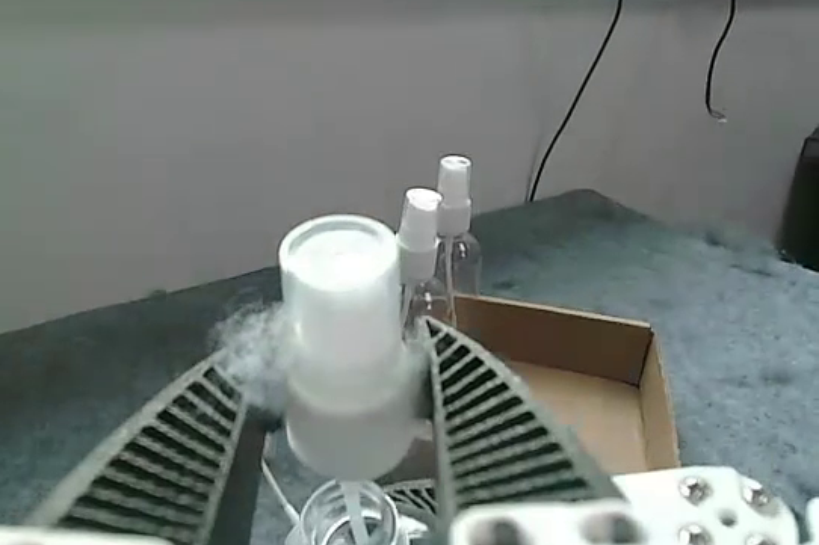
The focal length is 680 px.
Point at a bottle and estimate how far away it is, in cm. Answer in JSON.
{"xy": [461, 257], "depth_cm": 40.0}
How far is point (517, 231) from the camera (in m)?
0.66
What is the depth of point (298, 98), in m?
0.54
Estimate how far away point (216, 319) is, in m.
0.50
